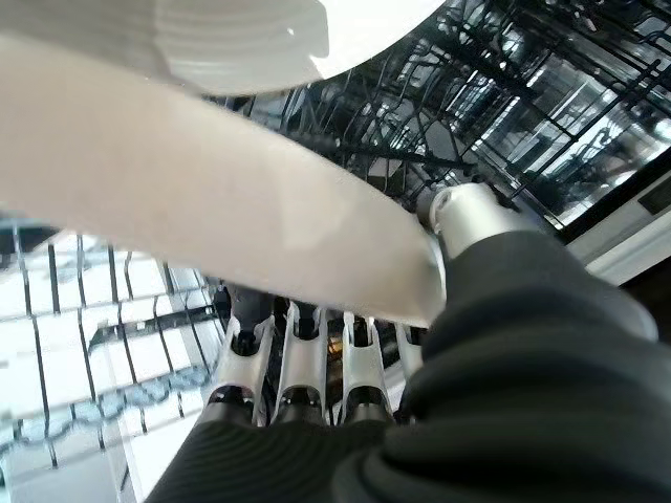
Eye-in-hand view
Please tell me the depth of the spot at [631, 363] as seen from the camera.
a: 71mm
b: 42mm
b
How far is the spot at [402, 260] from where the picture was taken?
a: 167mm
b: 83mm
b
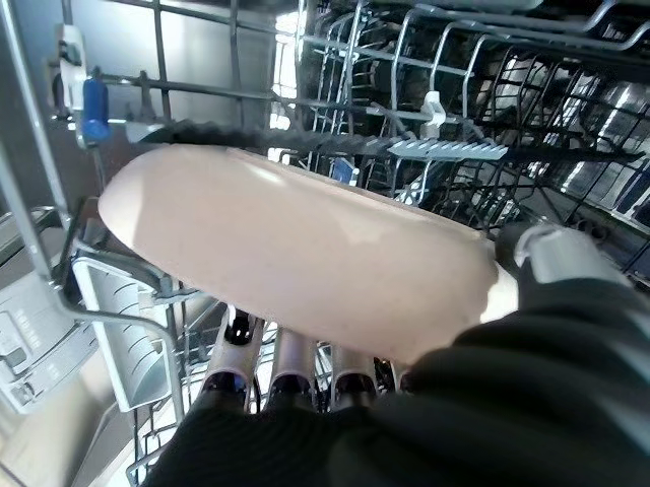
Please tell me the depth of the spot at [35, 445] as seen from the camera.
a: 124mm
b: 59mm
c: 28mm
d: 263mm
d
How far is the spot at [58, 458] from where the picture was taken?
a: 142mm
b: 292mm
b
